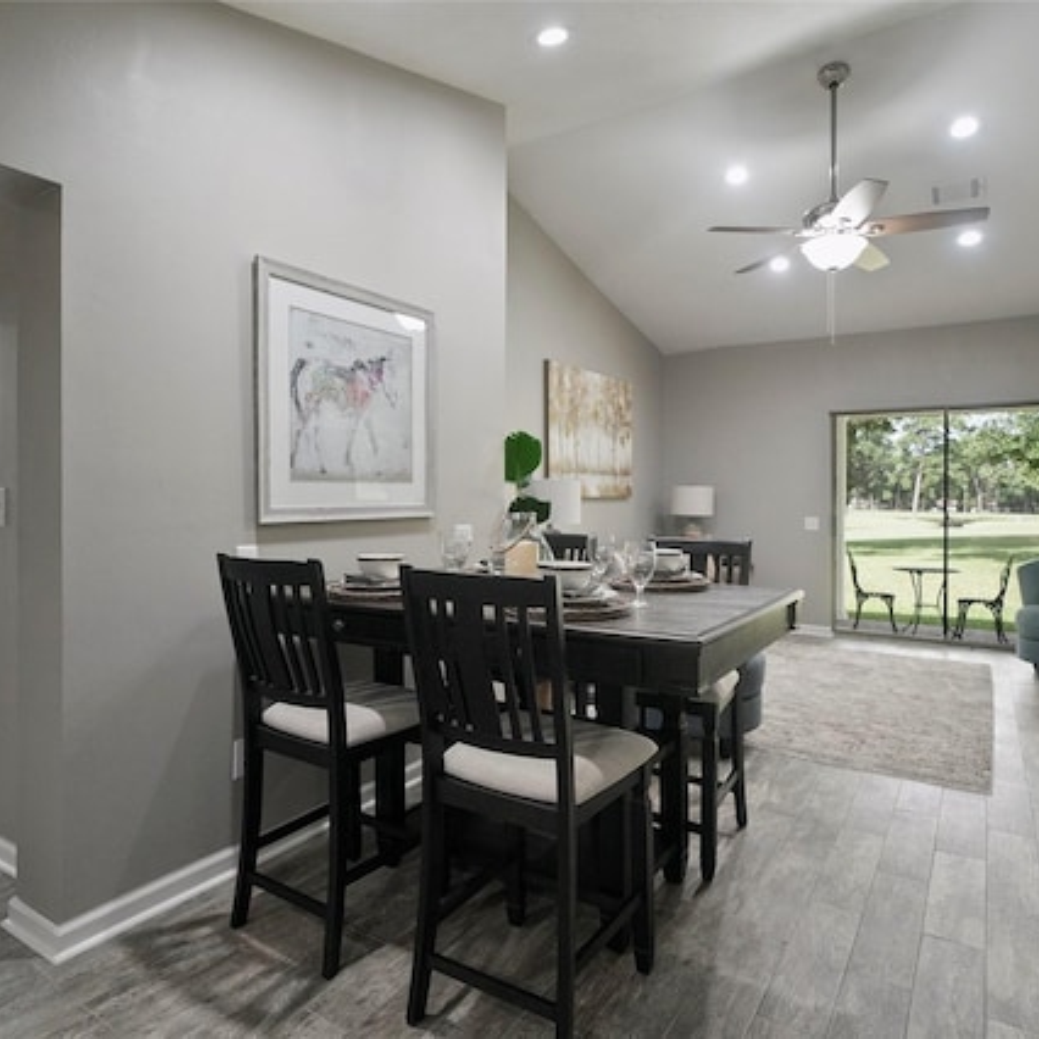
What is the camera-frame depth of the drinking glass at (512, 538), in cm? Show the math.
Opposite edges: (517, 511), (502, 573)
Physical span across the view: about 22.3 cm
Span in pixels = sqrt((517 - 502)^2 + (573 - 511)^2) = 64 px
Focal length: about 740 px
Distance = focal length * physical span / span in pixels = 740 * 22.3 / 64 = 257.8 cm
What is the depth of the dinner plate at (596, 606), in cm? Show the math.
Opposite edges: (562, 608), (631, 607)
Physical span across the view: about 18.7 cm
Span in pixels = sqrt((631 - 562)^2 + (608 - 607)^2) = 69 px
Distance = focal length * physical span / span in pixels = 740 * 18.7 / 69 = 200.6 cm
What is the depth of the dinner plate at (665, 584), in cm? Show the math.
Opposite edges: (608, 583), (710, 583)
Physical span across the view: about 36.1 cm
Span in pixels = 710 - 608 = 102 px
Distance = focal length * physical span / span in pixels = 740 * 36.1 / 102 = 261.9 cm
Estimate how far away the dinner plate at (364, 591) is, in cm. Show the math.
Opposite edges: (327, 592), (401, 593)
Physical span across the view: about 23.5 cm
Span in pixels = sqrt((401 - 327)^2 + (593 - 592)^2) = 74 px
Distance = focal length * physical span / span in pixels = 740 * 23.5 / 74 = 235.0 cm
